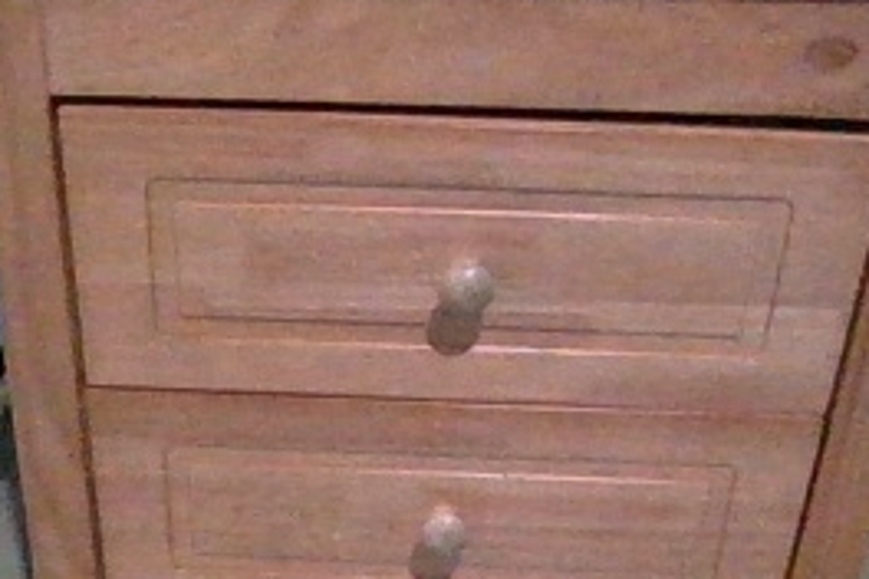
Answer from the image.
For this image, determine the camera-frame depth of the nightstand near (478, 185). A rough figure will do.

56 cm

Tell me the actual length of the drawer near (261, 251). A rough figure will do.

35 cm

